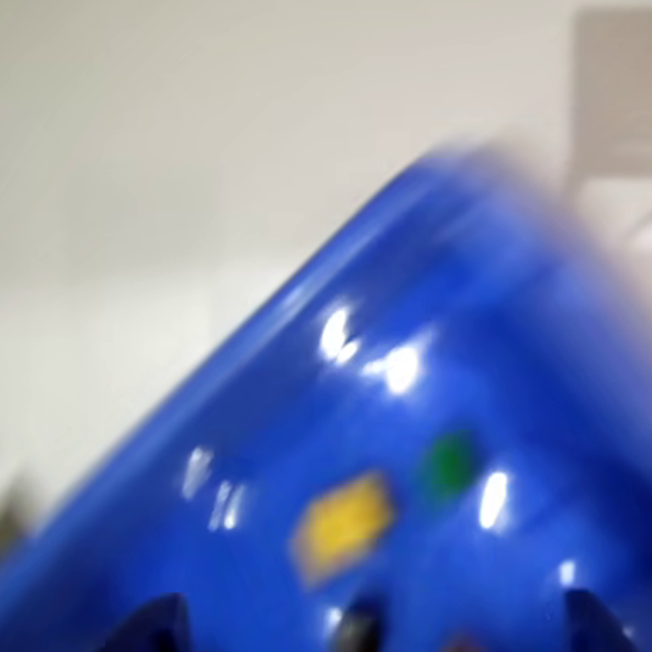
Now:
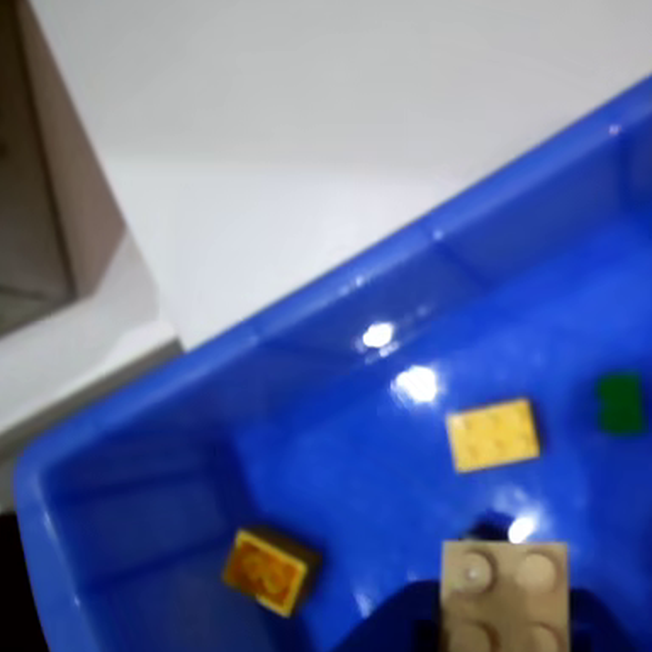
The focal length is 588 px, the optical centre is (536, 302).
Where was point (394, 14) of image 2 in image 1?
[186, 139]
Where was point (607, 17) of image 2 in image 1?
[390, 107]
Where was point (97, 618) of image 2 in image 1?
out of view
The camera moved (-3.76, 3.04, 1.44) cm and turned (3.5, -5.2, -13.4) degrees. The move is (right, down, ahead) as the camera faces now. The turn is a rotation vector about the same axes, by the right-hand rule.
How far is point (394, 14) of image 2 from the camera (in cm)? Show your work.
Same point in image 1: (186, 139)
Lens distortion: small
With the camera's turn undone = (186, 139) rotated by (-3.5, 5.2, 13.4) degrees = (299, 118)
Disparity in y = 118 - 14 = 104 px
Pixels from centre = 118 - 302 = -184 px
Depth = (focal length · move down - pixels from centre · move ahead) / disparity = (588 · 3.04 - (-184) · 1.44) / 104 = (1787.52 - (-264.96)) / 104 = 2052.48 / 104 = 19.7 cm
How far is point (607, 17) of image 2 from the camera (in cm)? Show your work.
Same point in image 1: (390, 107)
Lens distortion: small
With the camera's turn undone = (390, 107) rotated by (-3.5, 5.2, 13.4) degrees = (490, 127)
Disparity in x = 490 - 607 = -117 px
Pixels from centre = 490 - 536 = -46 px
Depth = (focal length · move right - pixels from centre · move ahead) / disparity = (588 · (-3.76) - (-46) · 1.44) / (-117) = (-2210.88 - (-66.24)) / (-117) = -2144.64 / (-117) = 18.3 cm
